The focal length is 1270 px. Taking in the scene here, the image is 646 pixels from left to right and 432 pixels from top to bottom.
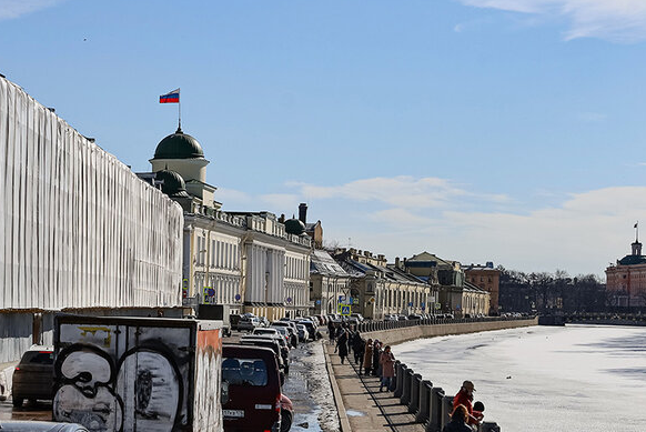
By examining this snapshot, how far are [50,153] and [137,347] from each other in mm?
36504

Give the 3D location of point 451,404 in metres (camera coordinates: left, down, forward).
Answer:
(-2.59, 3.82, 25.60)

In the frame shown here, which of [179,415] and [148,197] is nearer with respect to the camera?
[179,415]

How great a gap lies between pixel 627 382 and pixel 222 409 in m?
42.9

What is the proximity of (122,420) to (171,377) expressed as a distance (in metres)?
0.86

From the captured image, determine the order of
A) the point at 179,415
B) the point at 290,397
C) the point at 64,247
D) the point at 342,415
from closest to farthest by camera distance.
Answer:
the point at 179,415 < the point at 342,415 < the point at 290,397 < the point at 64,247

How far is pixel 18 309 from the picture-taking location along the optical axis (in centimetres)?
4573

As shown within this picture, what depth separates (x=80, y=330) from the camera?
53.6 feet

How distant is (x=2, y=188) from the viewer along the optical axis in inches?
1714

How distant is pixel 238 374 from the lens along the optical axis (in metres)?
22.8

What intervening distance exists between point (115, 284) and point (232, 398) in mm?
45937

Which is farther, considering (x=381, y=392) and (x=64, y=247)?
(x=64, y=247)

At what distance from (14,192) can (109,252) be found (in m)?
20.8

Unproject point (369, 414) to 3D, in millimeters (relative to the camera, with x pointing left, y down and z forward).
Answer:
(-1271, 5472, 34726)

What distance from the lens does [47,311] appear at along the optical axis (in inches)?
2025

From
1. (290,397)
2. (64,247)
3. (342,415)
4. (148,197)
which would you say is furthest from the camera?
(148,197)

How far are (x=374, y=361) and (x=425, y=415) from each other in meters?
24.2

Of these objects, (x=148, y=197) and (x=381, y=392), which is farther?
(x=148, y=197)

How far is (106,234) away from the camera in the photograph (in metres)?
65.0

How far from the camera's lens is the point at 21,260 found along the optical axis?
46.2m

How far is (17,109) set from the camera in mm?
45614

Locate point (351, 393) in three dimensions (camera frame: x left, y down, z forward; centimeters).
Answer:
(-99, 618, 4392)

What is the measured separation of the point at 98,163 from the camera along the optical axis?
207ft
